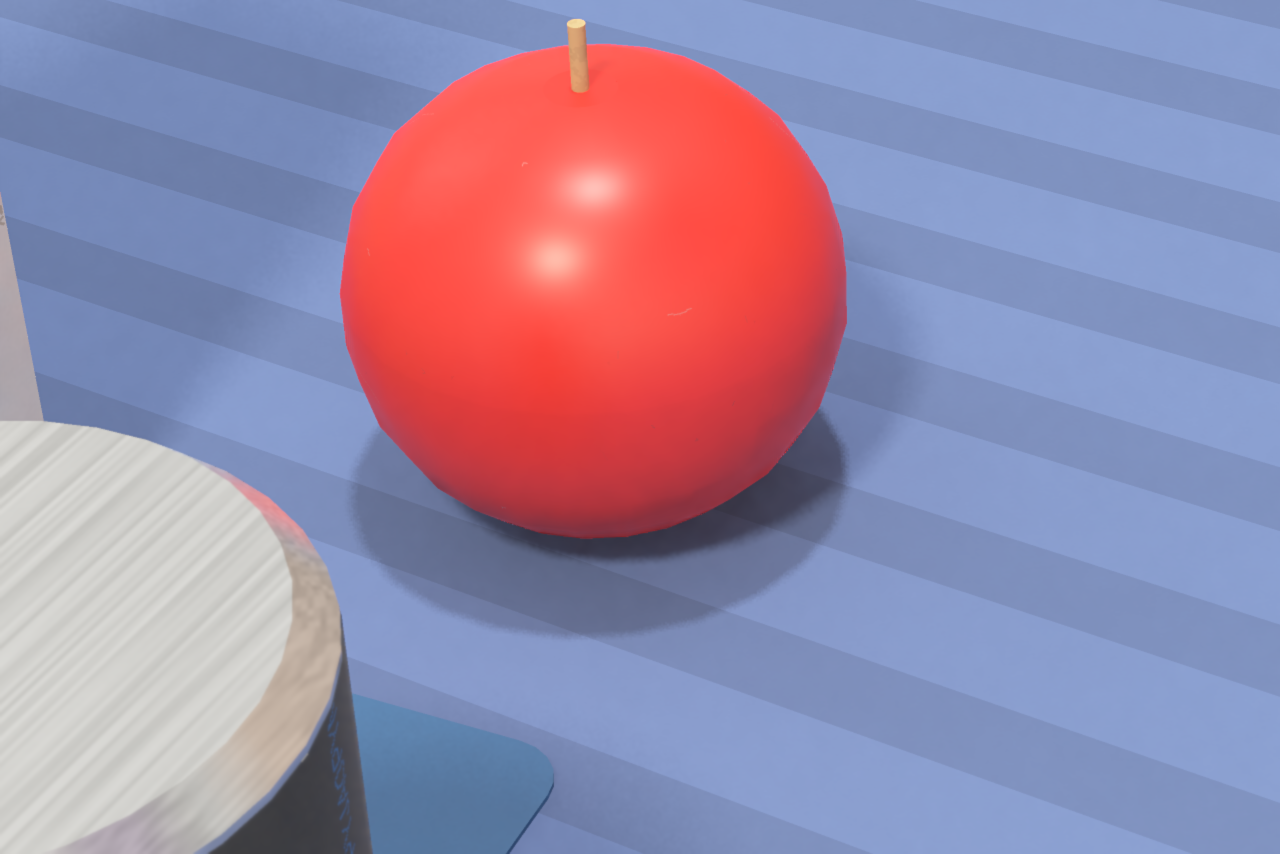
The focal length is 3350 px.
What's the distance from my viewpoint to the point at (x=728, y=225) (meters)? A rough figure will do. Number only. 0.45
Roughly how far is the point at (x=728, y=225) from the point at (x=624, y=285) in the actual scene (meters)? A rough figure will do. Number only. 0.02
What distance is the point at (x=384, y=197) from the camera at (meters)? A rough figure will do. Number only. 0.47
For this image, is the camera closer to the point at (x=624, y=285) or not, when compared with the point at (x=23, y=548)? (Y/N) N
